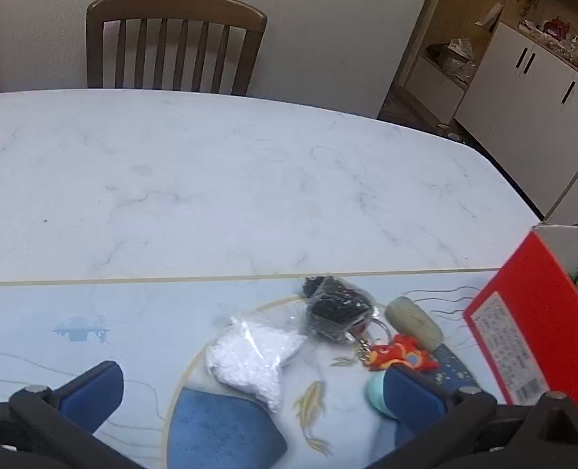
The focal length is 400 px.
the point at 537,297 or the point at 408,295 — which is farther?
the point at 408,295

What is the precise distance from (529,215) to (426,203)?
8.74 inches

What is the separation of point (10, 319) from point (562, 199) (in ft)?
7.393

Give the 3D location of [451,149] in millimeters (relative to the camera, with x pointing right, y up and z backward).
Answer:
(256, 138, -589)

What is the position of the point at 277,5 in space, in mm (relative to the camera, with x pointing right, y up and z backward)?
(-21, 650, -1002)

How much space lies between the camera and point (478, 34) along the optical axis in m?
2.264

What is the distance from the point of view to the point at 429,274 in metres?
0.354

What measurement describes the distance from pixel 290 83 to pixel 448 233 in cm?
93.9

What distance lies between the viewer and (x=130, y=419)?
19.3 cm

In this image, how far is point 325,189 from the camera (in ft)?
1.313

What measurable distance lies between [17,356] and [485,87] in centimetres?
265.1

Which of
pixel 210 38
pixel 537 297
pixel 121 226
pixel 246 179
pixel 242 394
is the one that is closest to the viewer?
pixel 242 394

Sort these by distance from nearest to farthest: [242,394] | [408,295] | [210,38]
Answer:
[242,394], [408,295], [210,38]

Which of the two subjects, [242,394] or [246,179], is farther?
[246,179]

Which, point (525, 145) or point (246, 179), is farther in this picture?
point (525, 145)

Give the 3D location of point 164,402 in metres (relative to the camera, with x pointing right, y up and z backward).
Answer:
(-0.070, -0.095, -0.207)

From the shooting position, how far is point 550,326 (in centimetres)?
24.2

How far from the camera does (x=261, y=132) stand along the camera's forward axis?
44.6 cm

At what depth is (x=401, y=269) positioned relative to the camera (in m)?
0.348

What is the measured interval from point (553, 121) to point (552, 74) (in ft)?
0.877

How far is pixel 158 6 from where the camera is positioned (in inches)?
32.25

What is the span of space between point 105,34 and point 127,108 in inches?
23.92

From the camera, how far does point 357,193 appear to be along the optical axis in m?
0.412
